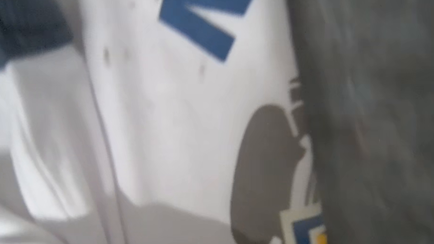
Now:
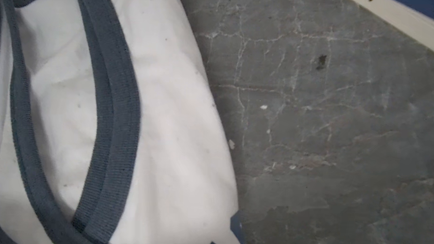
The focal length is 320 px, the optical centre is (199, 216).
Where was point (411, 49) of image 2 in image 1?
out of view
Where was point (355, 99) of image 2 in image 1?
out of view
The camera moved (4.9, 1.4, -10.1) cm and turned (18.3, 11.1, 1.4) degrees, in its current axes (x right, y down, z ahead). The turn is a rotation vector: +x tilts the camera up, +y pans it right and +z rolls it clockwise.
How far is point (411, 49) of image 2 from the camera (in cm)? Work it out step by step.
Same point in image 1: out of view, so can't triangulate
Depth by eye ≈ 16.5 cm
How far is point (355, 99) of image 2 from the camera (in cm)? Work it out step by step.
Same point in image 1: out of view, so can't triangulate
Depth by eye ≈ 16.8 cm
